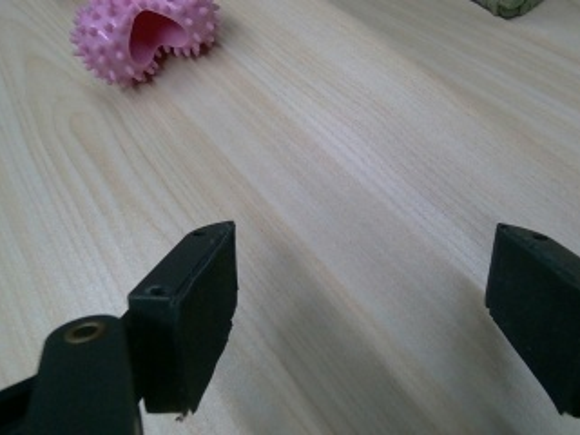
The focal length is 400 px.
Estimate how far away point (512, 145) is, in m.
0.133
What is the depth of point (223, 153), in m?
0.147
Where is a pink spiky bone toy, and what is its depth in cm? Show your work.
Pixel: (127, 31)
Endpoints: (73, 42), (212, 42)
Size in the image = 212 - 73 = 139 px
Physical size ≈ 5.1 cm
Depth = focal length * physical size / size in the image = 400 * 5.1 / 139 = 14.7 cm
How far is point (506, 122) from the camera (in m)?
0.137
